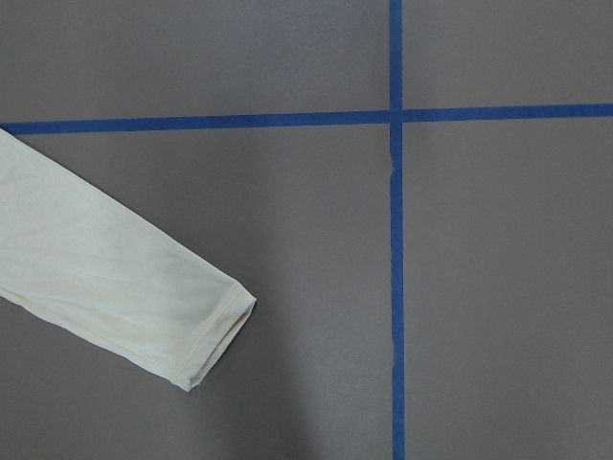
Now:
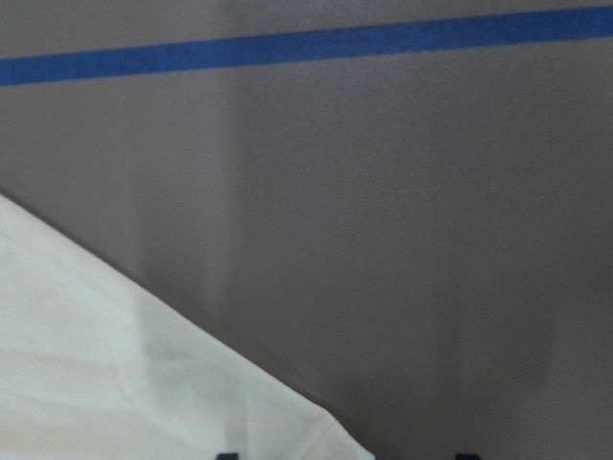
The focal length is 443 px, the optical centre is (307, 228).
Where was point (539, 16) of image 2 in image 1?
[329, 113]
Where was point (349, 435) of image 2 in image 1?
[246, 291]
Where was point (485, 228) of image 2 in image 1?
[306, 202]
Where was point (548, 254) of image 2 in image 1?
[332, 214]
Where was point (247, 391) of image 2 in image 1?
[202, 273]
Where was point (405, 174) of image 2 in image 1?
[273, 178]
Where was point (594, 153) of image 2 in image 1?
[351, 172]
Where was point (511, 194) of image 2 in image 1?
[317, 188]
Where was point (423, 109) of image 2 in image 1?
[281, 150]
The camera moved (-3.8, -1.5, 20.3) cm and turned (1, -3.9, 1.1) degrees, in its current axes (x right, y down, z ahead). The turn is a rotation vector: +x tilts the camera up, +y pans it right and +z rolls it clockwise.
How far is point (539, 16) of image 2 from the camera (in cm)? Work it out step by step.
Match in image 1: (329, 113)
Lens distortion: small
With the camera's turn undone = (329, 113) rotated by (-1, 3.9, -1.1) degrees = (357, 120)
Shift in x = 357 - 539 = -182 px
Pixels from centre = 357 - 307 = 50 px
Depth = (focal length × move right - pixels from centre × move ahead) / shift = (443 × (-3.8) - 50 × 20.3) / (-182) = (-1683.4 - 1015) / (-182) = -2698.4 / (-182) = 14.8 cm
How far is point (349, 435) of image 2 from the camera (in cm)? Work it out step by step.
Match in image 1: (246, 291)
Lens distortion: small
With the camera's turn undone = (246, 291) rotated by (-1, 3.9, -1.1) degrees = (278, 299)
Shift in y = 299 - 435 = -136 px
Pixels from centre = 299 - 228 = 71 px
Depth = (focal length × move down - pixels from centre × move ahead) / shift = (443 × (-1.5) - 71 × 20.3) / (-136) = (-664.5 - 1441.3) / (-136) = -2105.8 / (-136) = 15.5 cm
